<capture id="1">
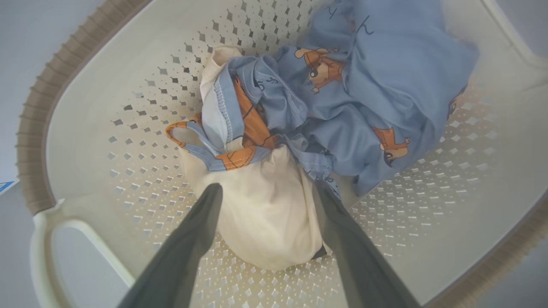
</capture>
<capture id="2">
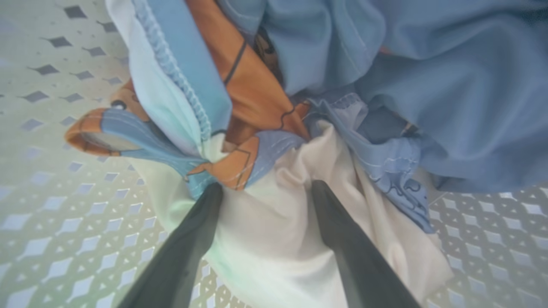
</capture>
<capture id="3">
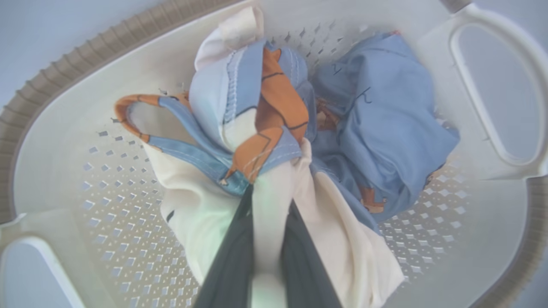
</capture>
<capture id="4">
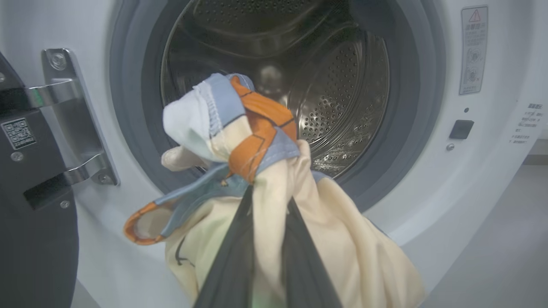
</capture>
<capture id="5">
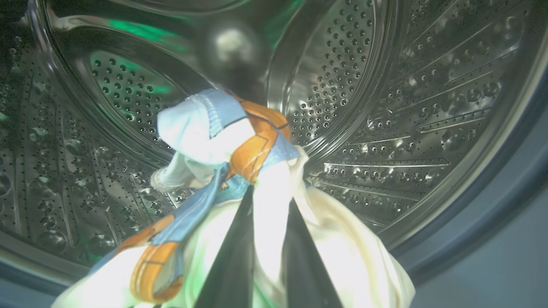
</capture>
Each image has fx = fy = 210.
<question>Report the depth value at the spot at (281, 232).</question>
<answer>Approximately 7.4 cm</answer>
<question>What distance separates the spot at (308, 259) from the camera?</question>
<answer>Approximately 6.3 cm</answer>
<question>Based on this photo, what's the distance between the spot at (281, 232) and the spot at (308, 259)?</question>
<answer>Approximately 1.4 cm</answer>
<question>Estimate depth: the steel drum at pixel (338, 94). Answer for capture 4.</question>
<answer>Approximately 50.0 cm</answer>
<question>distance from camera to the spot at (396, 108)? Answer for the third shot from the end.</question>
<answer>Approximately 13.6 cm</answer>
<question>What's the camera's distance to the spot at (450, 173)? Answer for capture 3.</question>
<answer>Approximately 16.8 cm</answer>
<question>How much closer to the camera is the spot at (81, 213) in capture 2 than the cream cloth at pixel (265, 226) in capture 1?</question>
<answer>7.1 cm</answer>
